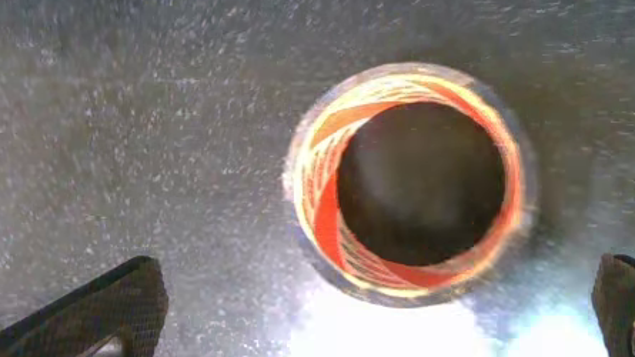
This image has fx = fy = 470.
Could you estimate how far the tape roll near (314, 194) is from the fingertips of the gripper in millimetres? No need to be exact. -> The gap is 95 mm.
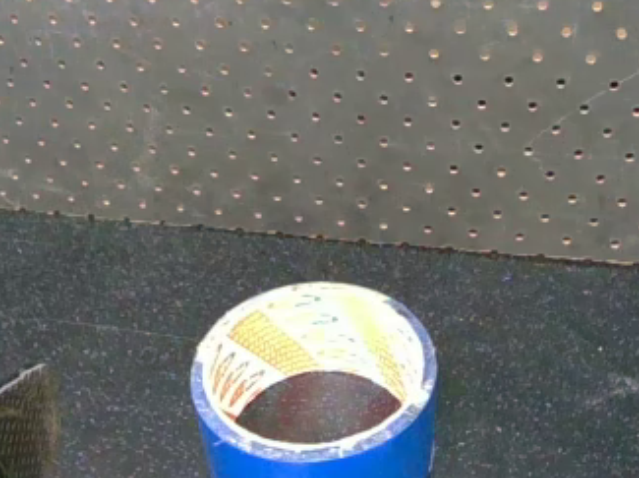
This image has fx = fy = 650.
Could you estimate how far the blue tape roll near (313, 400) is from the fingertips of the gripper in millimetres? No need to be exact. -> The gap is 204 mm.
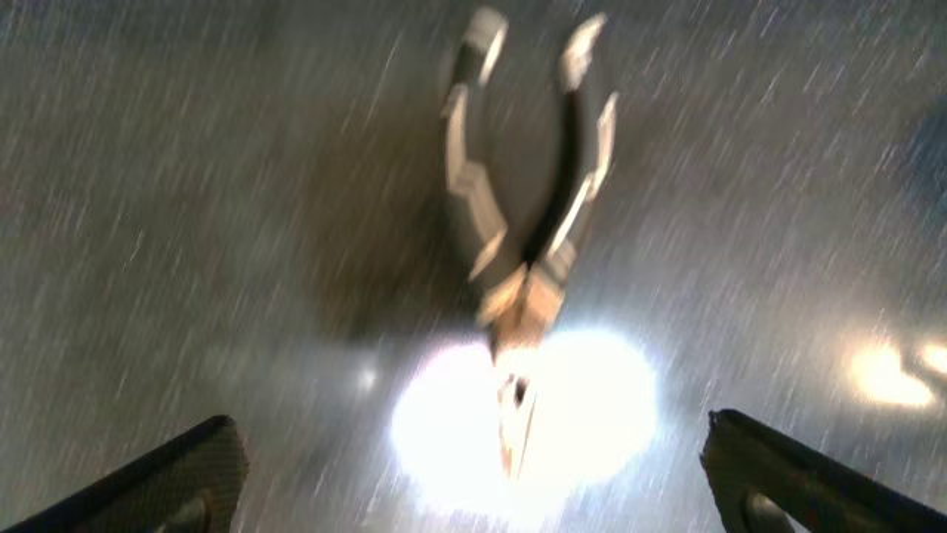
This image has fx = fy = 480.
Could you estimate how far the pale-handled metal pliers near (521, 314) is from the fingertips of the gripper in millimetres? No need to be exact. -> The gap is 77 mm.
